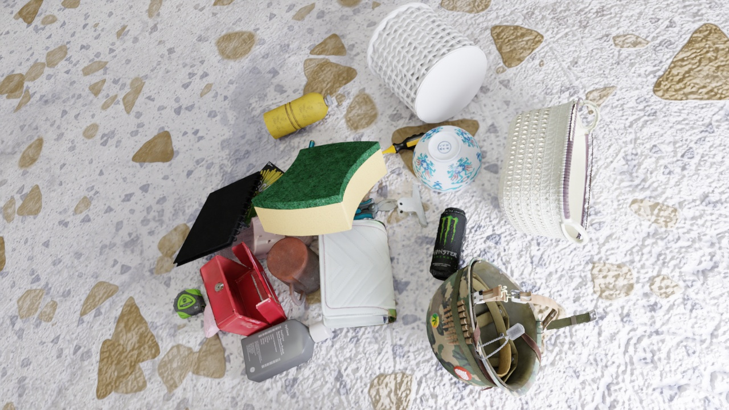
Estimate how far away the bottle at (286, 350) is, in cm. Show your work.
Edges: (245, 370), (331, 333)
Real span ≈ 18.3 cm
Span in the image = sqrt((331 - 245)^2 + (370 - 333)^2) = 94 px
Focal length ≈ 520 px
Distance = focal length * real span / span in the image = 520 * 18.3 / 94 = 101.2 cm
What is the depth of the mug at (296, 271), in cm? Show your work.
Edges: (276, 242), (315, 291)
Real span ≈ 12.6 cm
Span in the image = sqrt((315 - 276)^2 + (291 - 242)^2) = 63 px
Distance = focal length * real span / span in the image = 520 * 12.6 / 63 = 104.0 cm
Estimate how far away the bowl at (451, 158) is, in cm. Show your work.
Edges: (412, 158), (482, 158)
Real span ≈ 14.1 cm
Span in the image = 482 - 412 = 70 px
Distance = focal length * real span / span in the image = 520 * 14.1 / 70 = 104.7 cm
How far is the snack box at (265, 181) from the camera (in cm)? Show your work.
Edges: (278, 168), (244, 222)
Real span ≈ 15.0 cm
Span in the image = sqrt((278 - 244)^2 + (222 - 168)^2) = 64 px
Distance = focal length * real span / span in the image = 520 * 15.0 / 64 = 121.9 cm
